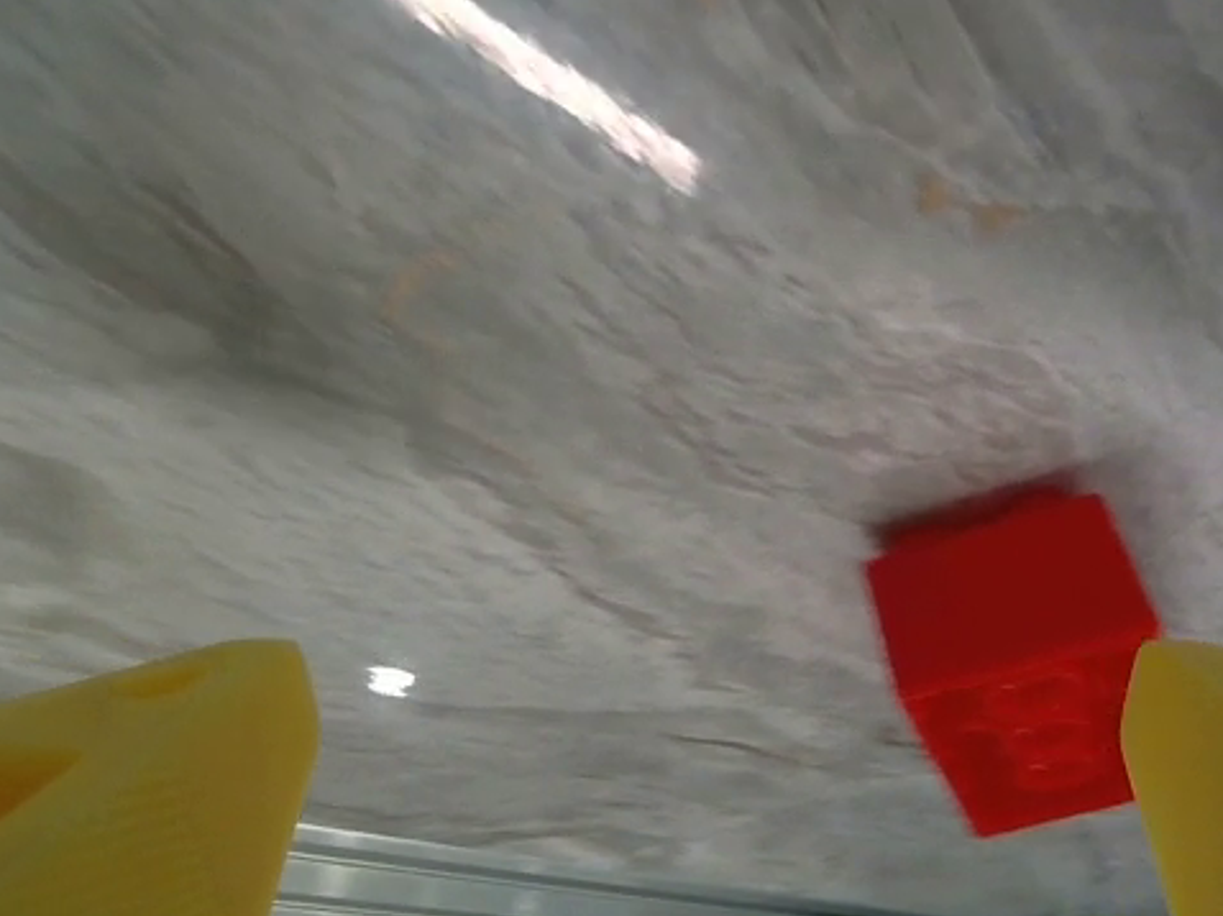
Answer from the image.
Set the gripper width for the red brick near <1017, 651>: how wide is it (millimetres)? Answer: Around 31 millimetres, I'd say.
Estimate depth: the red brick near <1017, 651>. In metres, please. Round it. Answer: Roughly 0.12 metres.
